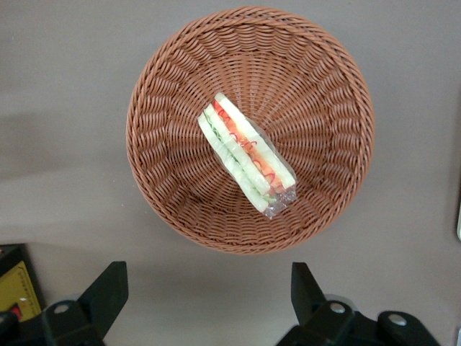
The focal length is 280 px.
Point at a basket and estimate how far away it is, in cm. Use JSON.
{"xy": [166, 86], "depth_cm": 33.6}
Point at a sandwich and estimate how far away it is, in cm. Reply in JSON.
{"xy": [247, 153], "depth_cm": 29.1}
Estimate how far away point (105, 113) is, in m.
0.375
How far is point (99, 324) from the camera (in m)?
0.118
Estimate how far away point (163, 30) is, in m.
0.344
